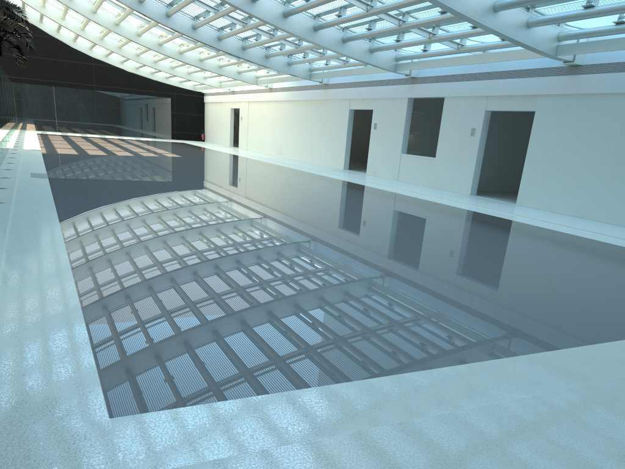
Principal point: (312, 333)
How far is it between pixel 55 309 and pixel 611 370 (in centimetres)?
413

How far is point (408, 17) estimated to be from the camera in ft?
42.5

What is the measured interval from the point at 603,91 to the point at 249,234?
8.95 meters

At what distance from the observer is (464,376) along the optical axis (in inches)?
138

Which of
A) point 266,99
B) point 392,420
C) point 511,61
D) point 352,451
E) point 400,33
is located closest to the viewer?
point 352,451

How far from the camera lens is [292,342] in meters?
3.86

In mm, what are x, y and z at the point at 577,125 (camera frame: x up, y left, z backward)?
(4715, -6013, -12065)

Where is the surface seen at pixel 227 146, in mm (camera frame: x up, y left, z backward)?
(11978, 5447, -34045)

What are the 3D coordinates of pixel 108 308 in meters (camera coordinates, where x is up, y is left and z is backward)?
(0.20, 1.62, -4.23)

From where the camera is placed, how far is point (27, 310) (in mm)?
4001

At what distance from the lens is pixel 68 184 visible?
1102cm

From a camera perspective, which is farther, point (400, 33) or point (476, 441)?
point (400, 33)

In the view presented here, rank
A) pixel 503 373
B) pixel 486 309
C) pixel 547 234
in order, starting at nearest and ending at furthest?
pixel 503 373
pixel 486 309
pixel 547 234

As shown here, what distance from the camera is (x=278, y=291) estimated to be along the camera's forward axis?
5036mm

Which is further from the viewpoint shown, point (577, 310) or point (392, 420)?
point (577, 310)

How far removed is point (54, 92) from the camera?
32438 mm

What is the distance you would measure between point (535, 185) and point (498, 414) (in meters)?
11.9

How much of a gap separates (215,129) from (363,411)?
36.6m

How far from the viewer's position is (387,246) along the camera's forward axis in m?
7.51

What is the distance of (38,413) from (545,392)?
2920 millimetres

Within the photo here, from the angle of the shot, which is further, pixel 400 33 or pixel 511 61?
pixel 400 33

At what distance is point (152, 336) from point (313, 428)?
5.26 feet

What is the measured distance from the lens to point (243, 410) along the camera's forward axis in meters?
2.88
